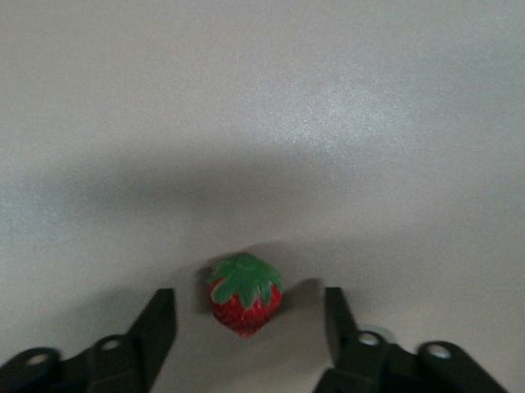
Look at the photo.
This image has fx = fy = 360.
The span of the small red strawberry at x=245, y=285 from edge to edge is 1.2 inches.
